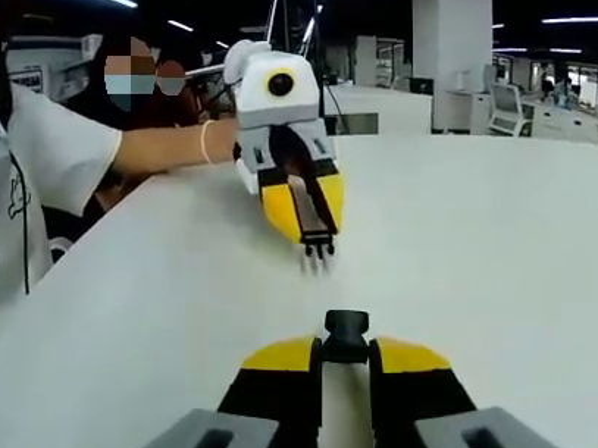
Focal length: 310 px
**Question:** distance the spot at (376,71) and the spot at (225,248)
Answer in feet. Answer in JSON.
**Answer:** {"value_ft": 19.2}

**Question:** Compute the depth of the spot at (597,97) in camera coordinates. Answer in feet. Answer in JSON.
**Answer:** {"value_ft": 9.1}

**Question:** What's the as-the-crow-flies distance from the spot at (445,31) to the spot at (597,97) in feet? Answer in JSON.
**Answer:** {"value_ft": 9.0}

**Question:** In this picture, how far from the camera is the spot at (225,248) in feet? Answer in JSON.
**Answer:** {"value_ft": 0.8}

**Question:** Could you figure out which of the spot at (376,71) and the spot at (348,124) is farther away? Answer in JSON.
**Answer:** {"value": "spot at (376,71)"}

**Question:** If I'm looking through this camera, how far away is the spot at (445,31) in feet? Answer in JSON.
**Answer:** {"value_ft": 12.7}

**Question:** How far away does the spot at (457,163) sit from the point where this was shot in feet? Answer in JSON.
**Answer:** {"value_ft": 1.4}

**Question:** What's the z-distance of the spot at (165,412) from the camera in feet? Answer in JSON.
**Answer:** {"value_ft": 0.4}

